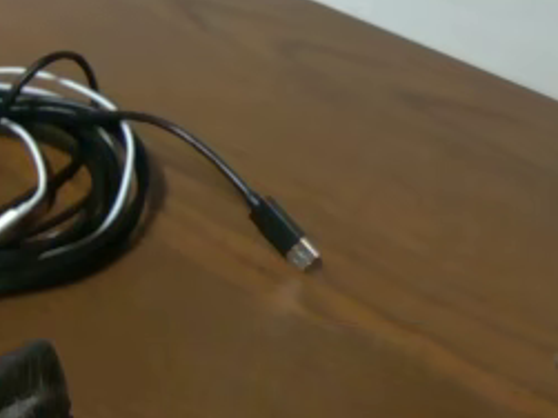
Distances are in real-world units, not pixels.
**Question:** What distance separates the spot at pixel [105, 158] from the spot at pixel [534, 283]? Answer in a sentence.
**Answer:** The segment joining the spot at pixel [105, 158] and the spot at pixel [534, 283] has a length of 23.5 cm.

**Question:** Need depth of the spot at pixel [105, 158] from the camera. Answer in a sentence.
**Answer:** The spot at pixel [105, 158] has a depth from the camera of 38.2 cm.

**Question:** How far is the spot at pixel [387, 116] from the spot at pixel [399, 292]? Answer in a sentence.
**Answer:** distance from the spot at pixel [387, 116] to the spot at pixel [399, 292] is roughly 17.6 cm

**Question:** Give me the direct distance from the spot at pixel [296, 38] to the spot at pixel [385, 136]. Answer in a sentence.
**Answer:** The estimated distance from the spot at pixel [385, 136] to the spot at pixel [296, 38] is 13.9 cm.

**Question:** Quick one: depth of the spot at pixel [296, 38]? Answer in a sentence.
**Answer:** The depth of the spot at pixel [296, 38] is 57.2 cm.

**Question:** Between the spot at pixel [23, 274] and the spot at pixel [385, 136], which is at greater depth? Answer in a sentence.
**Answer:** Between the spot at pixel [385, 136] and the spot at pixel [23, 274], the one that lies farther from the camera is the spot at pixel [385, 136].

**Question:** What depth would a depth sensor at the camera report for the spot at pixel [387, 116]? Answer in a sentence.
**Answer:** The camera depth at the spot at pixel [387, 116] is 50.3 cm.

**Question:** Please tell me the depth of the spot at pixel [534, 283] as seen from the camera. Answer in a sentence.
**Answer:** From the lens, the spot at pixel [534, 283] is about 38.5 cm away.

